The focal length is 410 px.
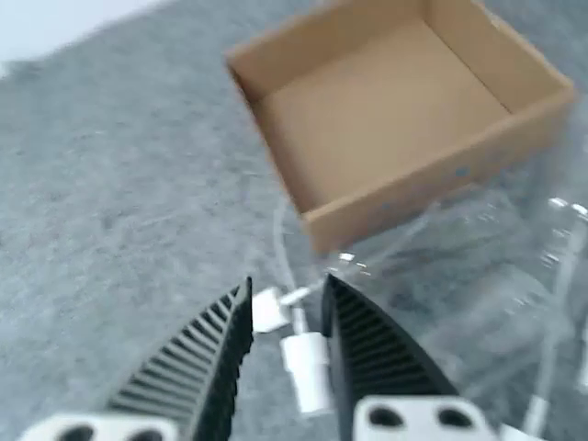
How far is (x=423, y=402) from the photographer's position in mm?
76

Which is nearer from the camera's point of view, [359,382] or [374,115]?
[359,382]

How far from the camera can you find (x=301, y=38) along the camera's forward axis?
34.1 centimetres

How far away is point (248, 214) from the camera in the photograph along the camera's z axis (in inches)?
12.29

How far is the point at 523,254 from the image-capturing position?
251mm

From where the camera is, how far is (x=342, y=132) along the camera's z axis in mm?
338

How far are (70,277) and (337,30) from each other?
0.973 feet

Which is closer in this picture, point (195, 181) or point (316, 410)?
point (316, 410)

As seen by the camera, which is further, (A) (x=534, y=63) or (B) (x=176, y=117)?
(B) (x=176, y=117)

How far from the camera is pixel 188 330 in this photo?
0.103 meters

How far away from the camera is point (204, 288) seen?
29.7cm

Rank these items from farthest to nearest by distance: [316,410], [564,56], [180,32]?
[180,32], [564,56], [316,410]

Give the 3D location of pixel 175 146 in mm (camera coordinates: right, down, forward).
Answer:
(-104, -70, 363)

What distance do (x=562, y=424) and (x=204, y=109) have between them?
34.4 cm

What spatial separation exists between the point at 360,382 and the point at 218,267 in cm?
22.6

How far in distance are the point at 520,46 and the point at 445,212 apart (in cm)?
11.7

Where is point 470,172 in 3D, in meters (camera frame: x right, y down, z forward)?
(0.113, -0.035, 0.266)

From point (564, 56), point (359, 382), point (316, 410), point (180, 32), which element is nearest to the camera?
point (359, 382)

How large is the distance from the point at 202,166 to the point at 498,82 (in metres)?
0.236

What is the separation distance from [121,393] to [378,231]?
22.2 centimetres

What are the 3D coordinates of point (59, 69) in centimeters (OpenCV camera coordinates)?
(-25.8, -17.3, 45.7)

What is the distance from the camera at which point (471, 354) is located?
9.28 inches

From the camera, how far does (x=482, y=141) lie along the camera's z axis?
245 mm
